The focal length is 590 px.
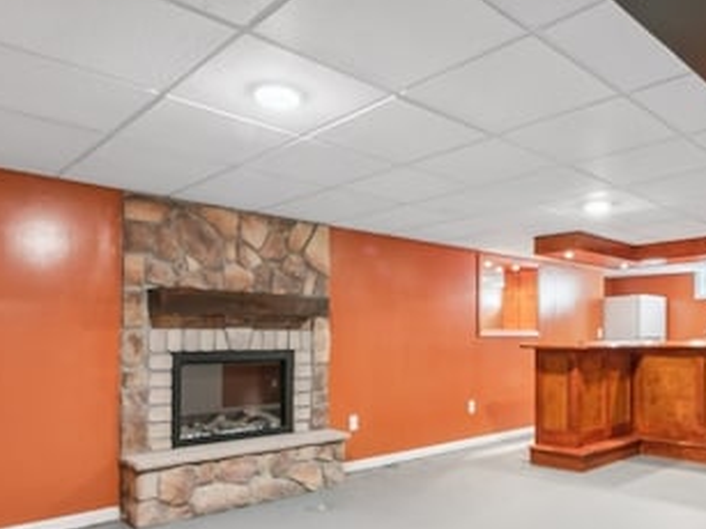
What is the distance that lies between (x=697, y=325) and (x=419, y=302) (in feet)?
21.2

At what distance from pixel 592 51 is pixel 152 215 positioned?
10.4ft

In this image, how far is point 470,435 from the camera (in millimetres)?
6247

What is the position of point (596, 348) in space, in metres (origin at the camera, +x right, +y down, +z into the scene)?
(2.24, 0.77, 5.13)

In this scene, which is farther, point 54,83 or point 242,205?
point 242,205

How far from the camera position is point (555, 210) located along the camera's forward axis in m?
4.60

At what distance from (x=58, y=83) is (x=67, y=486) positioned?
2.51 meters

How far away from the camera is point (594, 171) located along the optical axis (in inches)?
140

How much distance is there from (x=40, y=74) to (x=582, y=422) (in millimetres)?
4641

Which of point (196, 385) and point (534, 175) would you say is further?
point (196, 385)

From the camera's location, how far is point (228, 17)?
81.1 inches

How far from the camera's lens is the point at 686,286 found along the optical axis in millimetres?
9759

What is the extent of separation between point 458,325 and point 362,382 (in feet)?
4.77

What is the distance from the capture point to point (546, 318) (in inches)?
287

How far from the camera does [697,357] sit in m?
5.23

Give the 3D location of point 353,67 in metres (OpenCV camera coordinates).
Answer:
(0.02, -0.71, 2.34)

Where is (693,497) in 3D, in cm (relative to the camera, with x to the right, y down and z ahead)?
(252, 172, 392)

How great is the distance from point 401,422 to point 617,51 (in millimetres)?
4250

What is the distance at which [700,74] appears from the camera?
201 cm

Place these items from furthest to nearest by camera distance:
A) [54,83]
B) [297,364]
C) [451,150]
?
[297,364] → [451,150] → [54,83]

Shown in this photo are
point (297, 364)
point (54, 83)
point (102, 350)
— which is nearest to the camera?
point (54, 83)

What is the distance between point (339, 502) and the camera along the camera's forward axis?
4.17m
